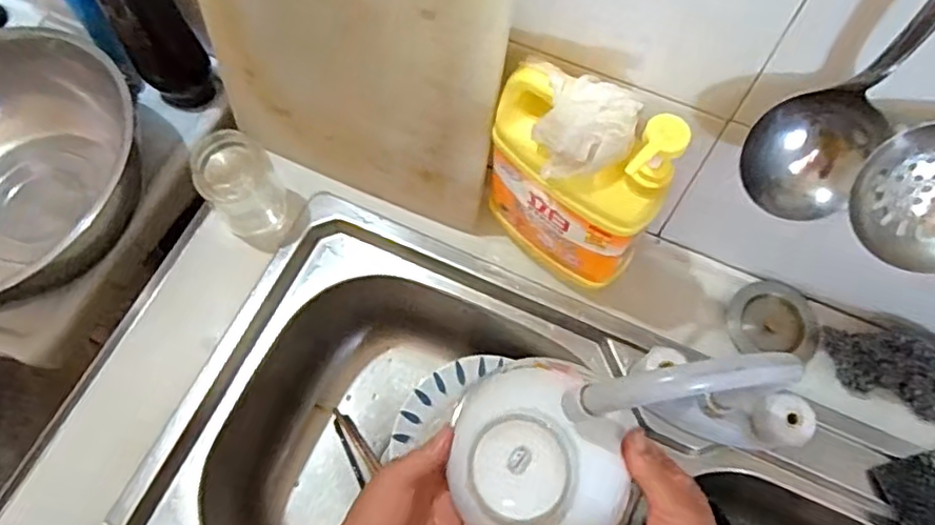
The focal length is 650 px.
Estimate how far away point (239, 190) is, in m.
0.613
